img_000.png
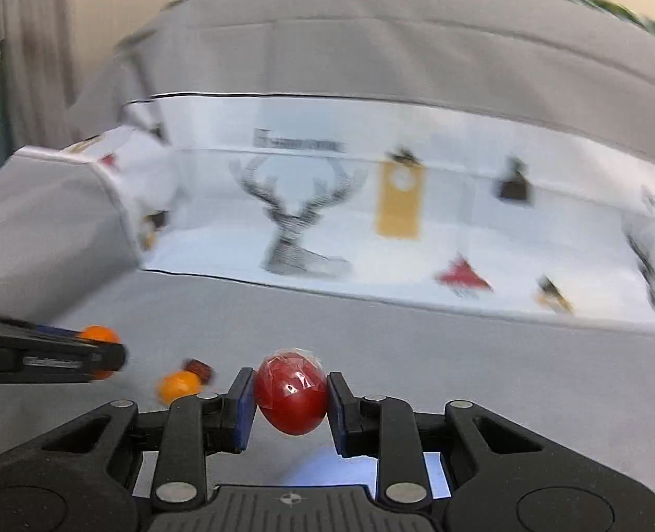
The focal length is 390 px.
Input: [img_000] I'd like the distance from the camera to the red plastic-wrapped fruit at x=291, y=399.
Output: about 12.1 centimetres
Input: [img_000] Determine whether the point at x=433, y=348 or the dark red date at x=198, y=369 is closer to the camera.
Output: the dark red date at x=198, y=369
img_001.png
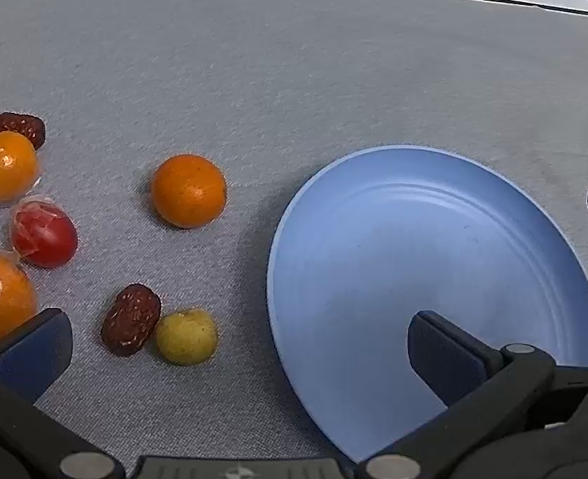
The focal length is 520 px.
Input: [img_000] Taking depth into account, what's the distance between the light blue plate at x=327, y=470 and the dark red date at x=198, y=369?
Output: about 16.3 centimetres
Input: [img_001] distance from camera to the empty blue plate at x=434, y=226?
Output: about 30.4 centimetres
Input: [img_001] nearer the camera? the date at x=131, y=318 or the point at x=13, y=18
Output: the date at x=131, y=318
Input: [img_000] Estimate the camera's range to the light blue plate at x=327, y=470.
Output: about 27.3 centimetres
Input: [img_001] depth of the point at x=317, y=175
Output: about 27.2 centimetres
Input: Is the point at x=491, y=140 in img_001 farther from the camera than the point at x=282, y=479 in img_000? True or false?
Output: true
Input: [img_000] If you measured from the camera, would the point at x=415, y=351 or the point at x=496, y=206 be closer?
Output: the point at x=415, y=351
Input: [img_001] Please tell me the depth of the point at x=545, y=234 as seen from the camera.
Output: about 30.3 centimetres
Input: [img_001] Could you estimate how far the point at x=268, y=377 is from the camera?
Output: about 23.7 centimetres
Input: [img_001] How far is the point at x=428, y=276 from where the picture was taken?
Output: about 28.6 centimetres
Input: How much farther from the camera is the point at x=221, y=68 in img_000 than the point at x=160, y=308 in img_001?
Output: 30.4 centimetres
